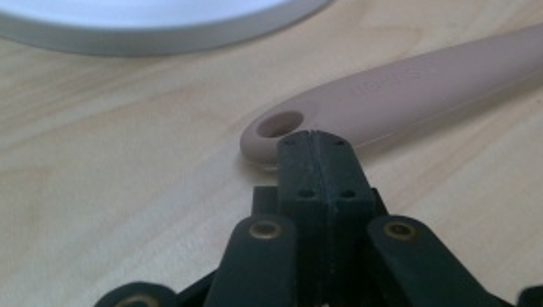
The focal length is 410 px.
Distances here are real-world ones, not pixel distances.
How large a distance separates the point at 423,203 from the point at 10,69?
133mm

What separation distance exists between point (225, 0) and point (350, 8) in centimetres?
5.0

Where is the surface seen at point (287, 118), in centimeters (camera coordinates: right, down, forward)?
(0.4, -0.9, 10.0)

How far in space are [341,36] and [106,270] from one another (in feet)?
0.35

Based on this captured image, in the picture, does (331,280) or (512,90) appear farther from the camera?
(512,90)

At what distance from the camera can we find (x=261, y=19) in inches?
5.31

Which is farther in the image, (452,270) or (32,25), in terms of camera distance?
(32,25)

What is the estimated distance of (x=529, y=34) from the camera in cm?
13.6

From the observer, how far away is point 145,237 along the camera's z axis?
4.23 inches

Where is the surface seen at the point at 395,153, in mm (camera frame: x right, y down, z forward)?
(39, 0, 127)

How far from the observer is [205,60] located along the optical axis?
0.439 feet

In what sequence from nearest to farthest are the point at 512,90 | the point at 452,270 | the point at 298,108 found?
the point at 452,270, the point at 298,108, the point at 512,90

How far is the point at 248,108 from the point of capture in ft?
0.42

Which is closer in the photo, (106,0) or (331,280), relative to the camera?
(331,280)

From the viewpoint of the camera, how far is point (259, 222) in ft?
0.24

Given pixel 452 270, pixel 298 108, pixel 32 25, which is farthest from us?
pixel 32 25

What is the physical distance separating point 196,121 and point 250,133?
22 mm

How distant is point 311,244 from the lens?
0.08 meters

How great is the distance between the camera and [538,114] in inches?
5.55

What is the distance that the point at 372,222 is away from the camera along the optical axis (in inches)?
2.89

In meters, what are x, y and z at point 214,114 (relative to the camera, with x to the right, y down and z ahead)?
(-0.018, -0.012, 0.126)

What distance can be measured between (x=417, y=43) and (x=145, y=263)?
11.9cm
